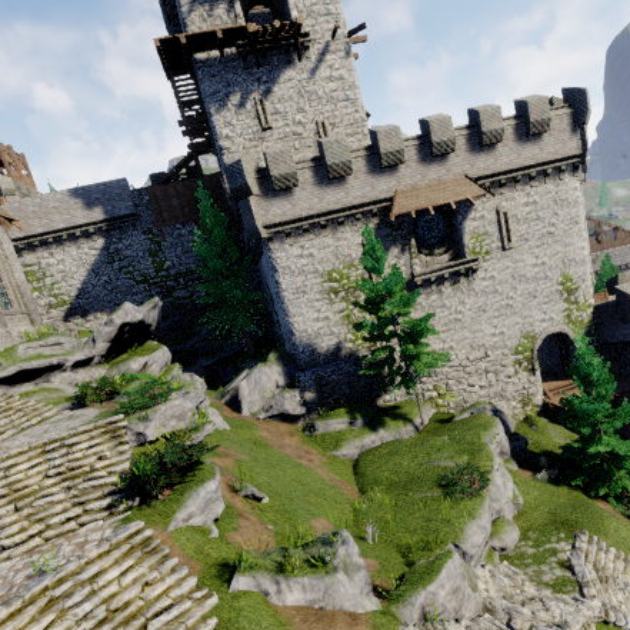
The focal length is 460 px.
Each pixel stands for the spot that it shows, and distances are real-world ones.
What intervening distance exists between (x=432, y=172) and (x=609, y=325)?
604 inches

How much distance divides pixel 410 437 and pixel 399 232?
11.7 metres

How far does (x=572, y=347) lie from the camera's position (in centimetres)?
2903

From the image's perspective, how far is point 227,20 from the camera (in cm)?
3024

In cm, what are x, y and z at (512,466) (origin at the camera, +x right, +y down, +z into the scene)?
(985, 757, 2149)

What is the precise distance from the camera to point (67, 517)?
11613 millimetres

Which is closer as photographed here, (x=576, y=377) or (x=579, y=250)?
(x=576, y=377)

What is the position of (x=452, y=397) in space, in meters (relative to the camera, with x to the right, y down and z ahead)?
(8.36, 5.08, 26.88)

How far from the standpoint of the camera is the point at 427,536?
15025 millimetres

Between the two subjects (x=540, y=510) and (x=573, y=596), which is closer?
(x=573, y=596)

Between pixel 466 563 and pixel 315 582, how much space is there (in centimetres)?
692

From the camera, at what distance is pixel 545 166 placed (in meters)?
27.6

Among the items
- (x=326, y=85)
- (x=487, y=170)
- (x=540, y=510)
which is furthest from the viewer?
(x=326, y=85)

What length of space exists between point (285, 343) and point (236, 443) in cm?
1153

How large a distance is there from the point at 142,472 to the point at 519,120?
26920 mm

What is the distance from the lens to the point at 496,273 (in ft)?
91.1

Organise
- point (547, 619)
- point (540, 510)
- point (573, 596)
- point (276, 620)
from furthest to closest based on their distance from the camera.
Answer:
point (540, 510) → point (573, 596) → point (547, 619) → point (276, 620)

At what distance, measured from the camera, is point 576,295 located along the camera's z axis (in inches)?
1129

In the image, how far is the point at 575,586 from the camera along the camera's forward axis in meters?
14.4

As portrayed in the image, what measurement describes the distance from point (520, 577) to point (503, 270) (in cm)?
1804

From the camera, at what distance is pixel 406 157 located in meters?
26.2

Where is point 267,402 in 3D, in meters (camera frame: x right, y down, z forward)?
(-2.58, 4.93, 25.20)

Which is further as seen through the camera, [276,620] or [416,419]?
[416,419]
